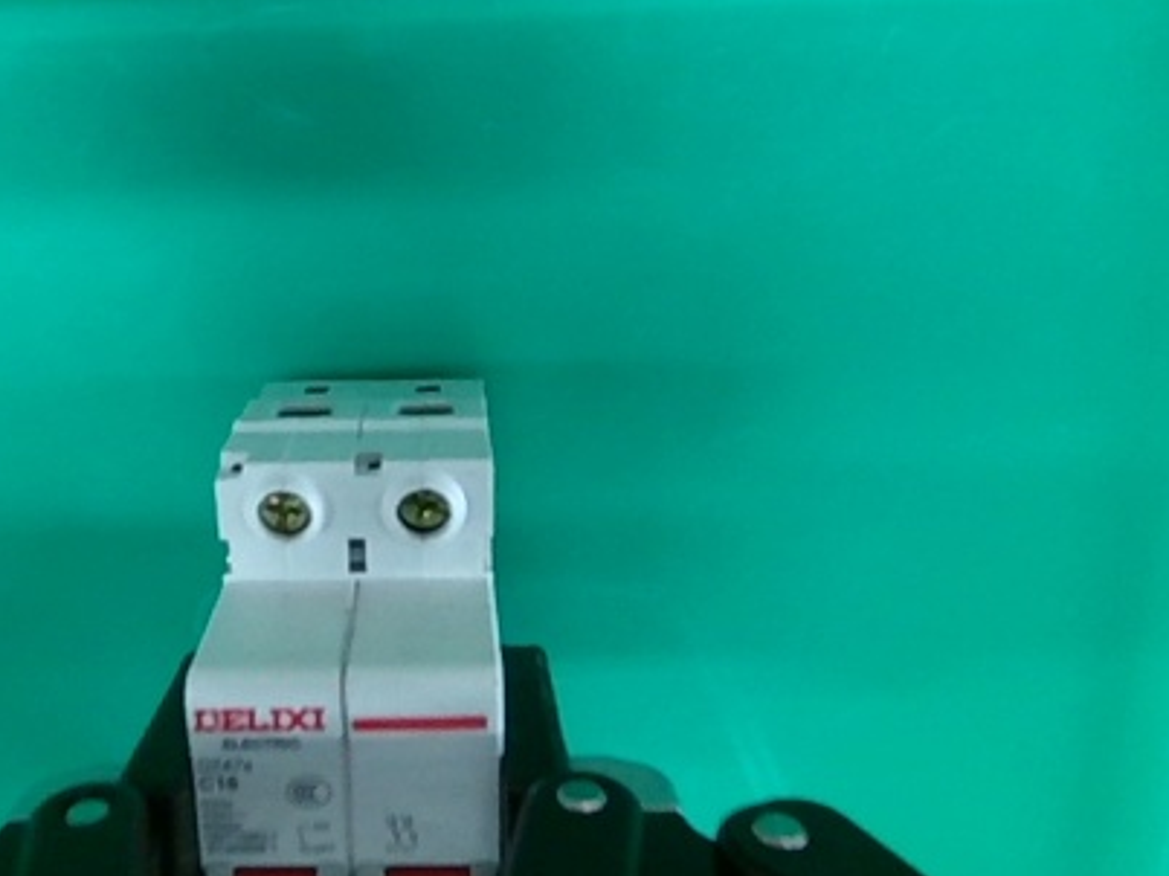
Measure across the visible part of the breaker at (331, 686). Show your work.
Real size ≈ 3.5 cm
Edge pixels: (187, 686), (500, 686)
Size in the image = 500 − 187 = 313 px
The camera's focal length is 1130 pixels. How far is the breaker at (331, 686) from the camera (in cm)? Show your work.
Depth = focal length × real size ÷ size in the image = 1130 × 3.5 ÷ 313 = 12.6 cm
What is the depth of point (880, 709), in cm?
20.6
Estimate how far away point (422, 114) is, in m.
0.176
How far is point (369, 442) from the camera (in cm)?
14.9
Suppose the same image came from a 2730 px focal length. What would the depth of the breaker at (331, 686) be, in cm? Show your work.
Depth = focal length × real size ÷ size in the image = 2730 × 3.5 ÷ 313 = 30.5 cm
